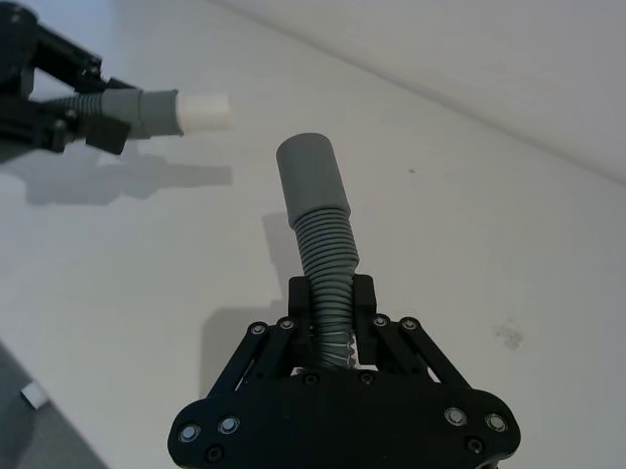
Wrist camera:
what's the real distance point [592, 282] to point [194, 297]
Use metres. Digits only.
0.296
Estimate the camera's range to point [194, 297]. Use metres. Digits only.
0.253
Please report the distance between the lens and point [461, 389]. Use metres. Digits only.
0.110
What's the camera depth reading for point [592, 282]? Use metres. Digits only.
0.302
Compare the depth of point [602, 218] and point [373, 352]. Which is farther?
point [602, 218]
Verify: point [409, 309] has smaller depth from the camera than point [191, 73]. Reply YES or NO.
YES
